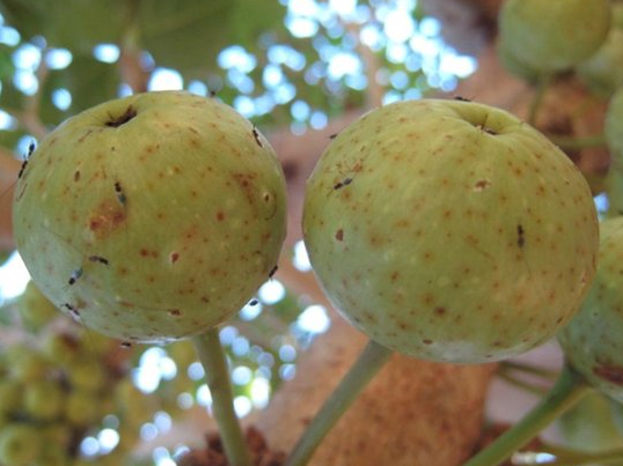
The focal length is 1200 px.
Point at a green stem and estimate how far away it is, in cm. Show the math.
Location: (578, 141)
Edge pixels: (548, 138), (606, 141)
Size in the image = sqrt((606 - 548)^2 + (141 - 138)^2) = 58 px
Physical size ≈ 1.0 cm
Depth = focal length * physical size / size in the image = 1200 * 1.0 / 58 = 20.7 cm
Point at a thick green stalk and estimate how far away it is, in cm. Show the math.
Location: (539, 98)
Edge pixels: (529, 124), (548, 73)
Size in the image = sqrt((548 - 529)^2 + (124 - 73)^2) = 54 px
Physical size ≈ 1.1 cm
Depth = focal length * physical size / size in the image = 1200 * 1.1 / 54 = 24.4 cm
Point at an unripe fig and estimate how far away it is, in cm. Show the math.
Location: (449, 231)
Edge pixels: (308, 183), (591, 278)
Size in the image = sqrt((591 - 308)^2 + (278 - 183)^2) = 299 px
Physical size ≈ 3.7 cm
Depth = focal length * physical size / size in the image = 1200 * 3.7 / 299 = 14.8 cm
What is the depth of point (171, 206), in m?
0.150
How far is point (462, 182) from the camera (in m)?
0.150
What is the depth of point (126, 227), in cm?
14.9
